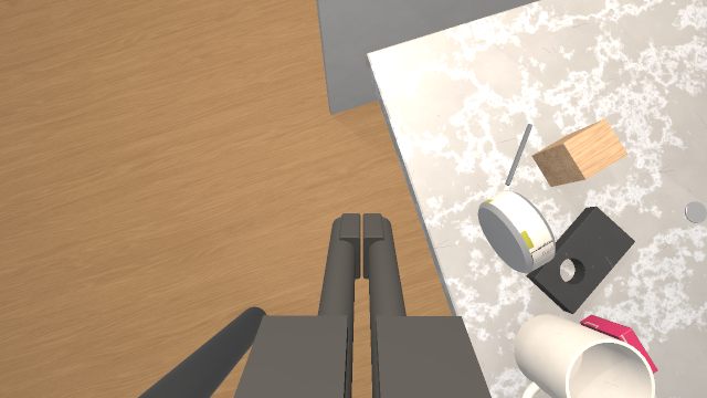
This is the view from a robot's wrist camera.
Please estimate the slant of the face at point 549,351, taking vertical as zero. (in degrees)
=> 0 degrees
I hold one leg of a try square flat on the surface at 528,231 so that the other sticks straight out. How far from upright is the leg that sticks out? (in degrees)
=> 4 degrees
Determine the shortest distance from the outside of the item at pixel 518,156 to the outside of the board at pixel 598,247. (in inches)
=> 3 inches
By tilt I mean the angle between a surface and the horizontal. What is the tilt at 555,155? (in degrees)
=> 90 degrees
